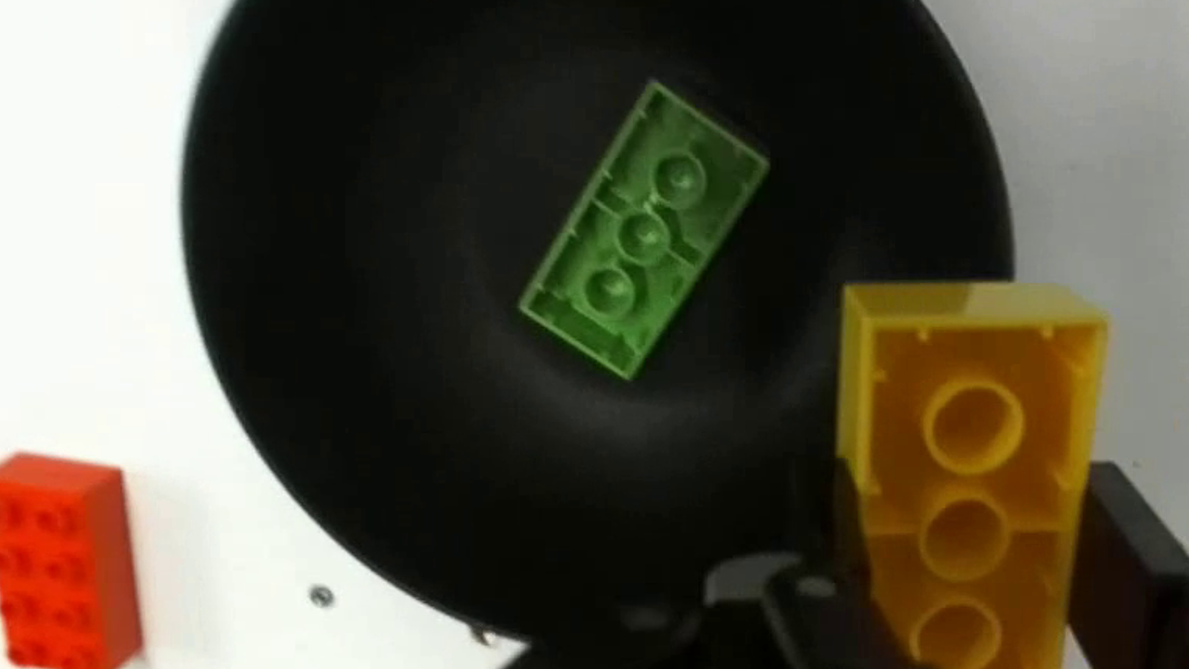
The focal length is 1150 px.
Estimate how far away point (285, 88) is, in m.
0.242
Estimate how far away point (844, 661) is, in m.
0.105
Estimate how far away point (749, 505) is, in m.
0.289
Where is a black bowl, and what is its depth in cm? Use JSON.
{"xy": [402, 314], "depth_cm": 28.9}
